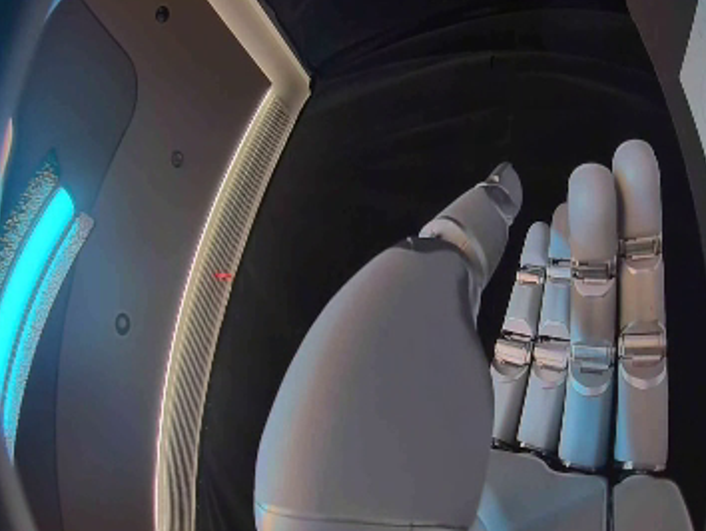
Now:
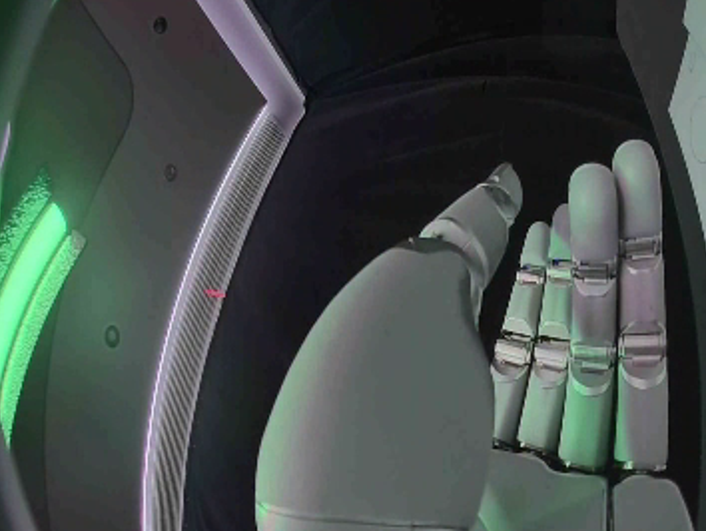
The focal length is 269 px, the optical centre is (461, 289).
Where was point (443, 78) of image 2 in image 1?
[450, 54]
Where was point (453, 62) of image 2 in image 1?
[460, 38]
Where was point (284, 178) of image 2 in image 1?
[290, 160]
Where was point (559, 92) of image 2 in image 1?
[567, 65]
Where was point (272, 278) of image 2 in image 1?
[281, 259]
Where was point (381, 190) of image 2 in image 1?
[389, 166]
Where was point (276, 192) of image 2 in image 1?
[283, 174]
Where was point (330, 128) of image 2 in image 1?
[336, 108]
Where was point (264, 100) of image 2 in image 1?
[269, 83]
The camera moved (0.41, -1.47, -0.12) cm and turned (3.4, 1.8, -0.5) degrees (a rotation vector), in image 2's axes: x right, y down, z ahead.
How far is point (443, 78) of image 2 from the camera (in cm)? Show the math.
Same point in image 1: (450, 54)
Lens distortion: too large to triangulate
Estimated depth: about 99.7 cm
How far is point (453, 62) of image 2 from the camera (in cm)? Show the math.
Same point in image 1: (460, 38)
Lens distortion: too large to triangulate
Estimated depth: about 102.0 cm
